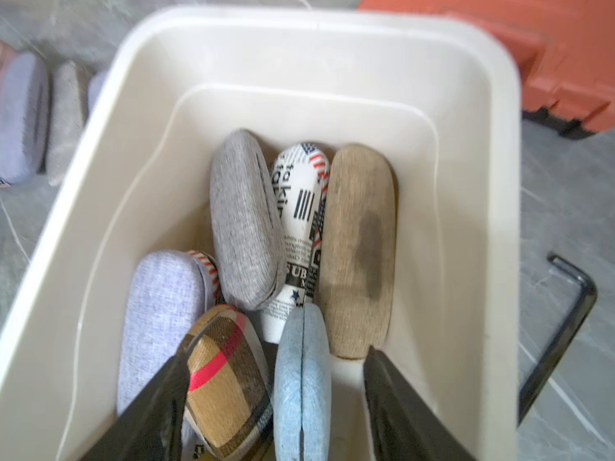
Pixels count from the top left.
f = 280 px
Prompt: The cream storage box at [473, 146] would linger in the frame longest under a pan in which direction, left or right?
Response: Right.

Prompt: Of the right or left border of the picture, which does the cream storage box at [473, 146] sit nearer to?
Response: Right.

